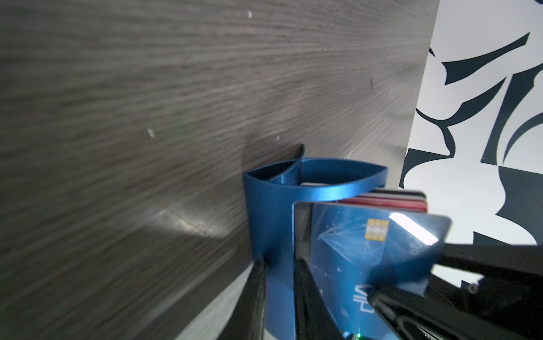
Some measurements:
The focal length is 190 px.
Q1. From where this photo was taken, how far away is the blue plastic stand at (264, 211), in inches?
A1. Somewhere near 3.1 in.

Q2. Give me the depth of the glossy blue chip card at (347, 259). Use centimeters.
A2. Estimated at 8.2 cm.

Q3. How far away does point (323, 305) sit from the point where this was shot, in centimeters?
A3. It's roughly 6.7 cm from the lens.

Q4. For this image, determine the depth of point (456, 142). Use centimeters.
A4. Its depth is about 43.1 cm.

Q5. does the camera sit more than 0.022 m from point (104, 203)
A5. yes

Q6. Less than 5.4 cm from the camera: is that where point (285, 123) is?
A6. no

